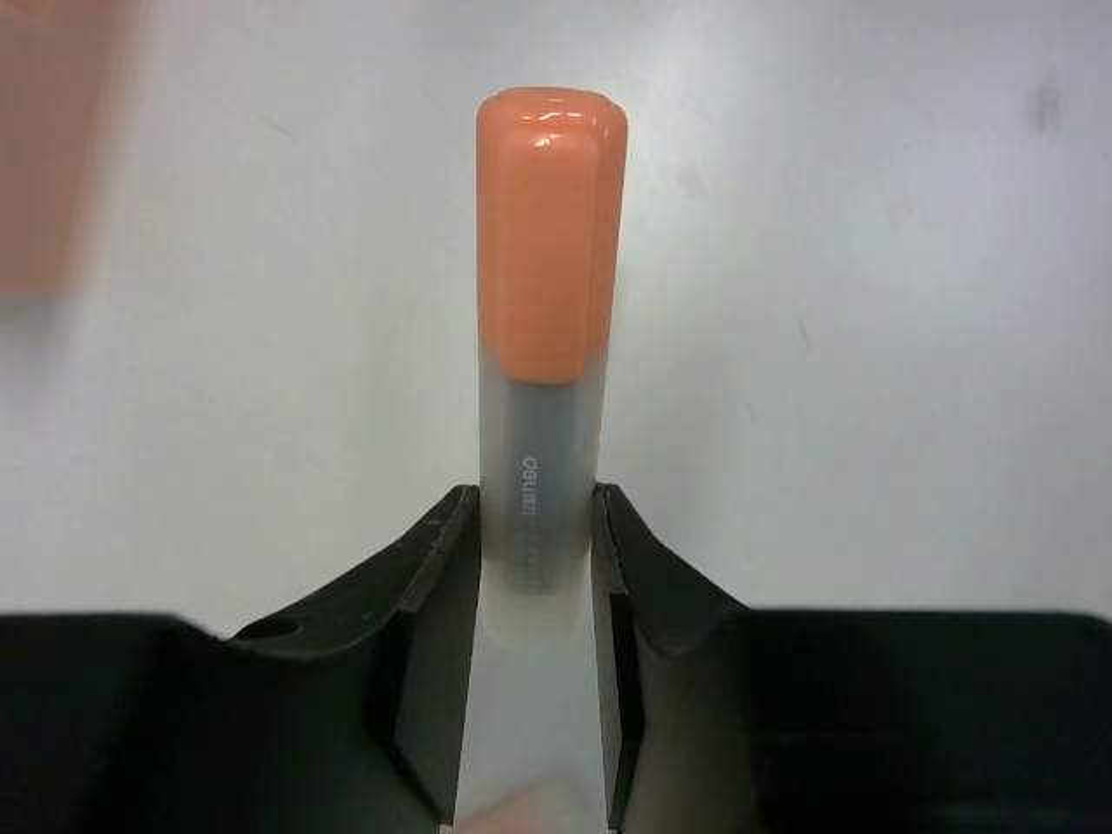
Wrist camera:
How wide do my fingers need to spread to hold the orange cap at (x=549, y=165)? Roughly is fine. 2 cm
